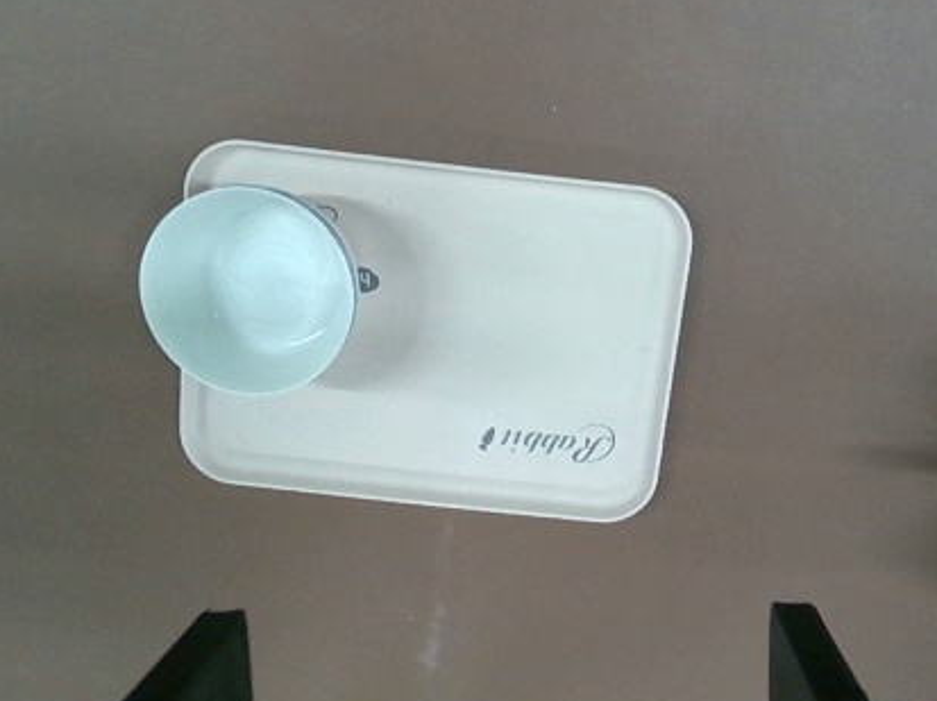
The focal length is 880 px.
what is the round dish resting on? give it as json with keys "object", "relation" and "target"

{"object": "bowl", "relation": "on", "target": "tray"}

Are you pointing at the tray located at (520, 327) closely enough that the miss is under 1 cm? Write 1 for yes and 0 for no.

0

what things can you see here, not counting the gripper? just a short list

a bowl, a tray

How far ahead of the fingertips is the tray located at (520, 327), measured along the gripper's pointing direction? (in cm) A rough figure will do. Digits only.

39

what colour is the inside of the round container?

pale blue-green

